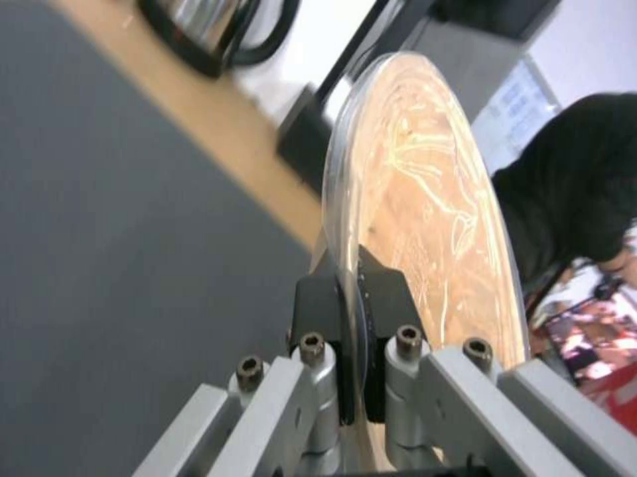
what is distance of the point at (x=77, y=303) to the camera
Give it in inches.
8.3

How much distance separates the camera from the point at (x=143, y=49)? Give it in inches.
18.1

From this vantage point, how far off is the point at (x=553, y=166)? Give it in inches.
40.6

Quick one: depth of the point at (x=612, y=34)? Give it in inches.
97.1

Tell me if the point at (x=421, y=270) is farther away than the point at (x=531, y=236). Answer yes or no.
No.

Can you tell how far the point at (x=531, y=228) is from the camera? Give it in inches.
41.9

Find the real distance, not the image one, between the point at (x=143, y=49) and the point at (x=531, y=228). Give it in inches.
45.2

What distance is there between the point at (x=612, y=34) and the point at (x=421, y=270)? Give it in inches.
133.7

